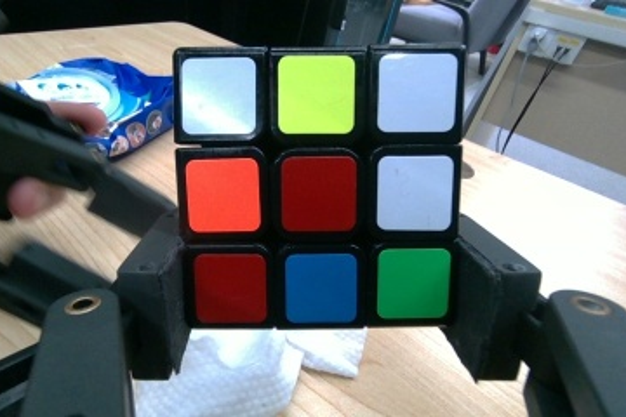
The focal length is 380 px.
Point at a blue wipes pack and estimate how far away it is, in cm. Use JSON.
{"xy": [99, 82], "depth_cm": 34.1}
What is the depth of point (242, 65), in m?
0.077
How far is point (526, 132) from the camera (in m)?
1.356
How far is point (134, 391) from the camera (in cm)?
16.9
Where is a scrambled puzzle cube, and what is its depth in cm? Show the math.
Location: (319, 127)
Endpoints: (178, 186), (458, 186)
Size in the image = 458 - 178 = 280 px
Actual size: about 5.9 cm
Depth = focal length * actual size / size in the image = 380 * 5.9 / 280 = 8.0 cm
